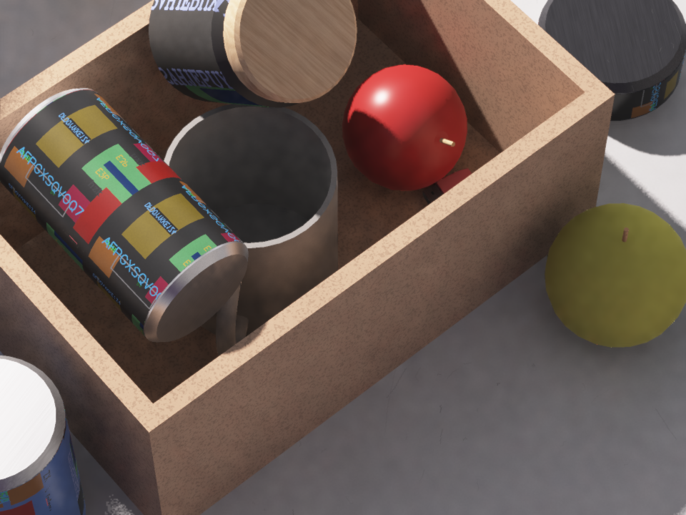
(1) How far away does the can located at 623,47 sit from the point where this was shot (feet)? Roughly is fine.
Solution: 4 feet
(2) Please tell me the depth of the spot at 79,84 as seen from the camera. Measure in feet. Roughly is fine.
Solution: 4 feet
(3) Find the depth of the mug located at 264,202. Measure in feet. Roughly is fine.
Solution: 4 feet
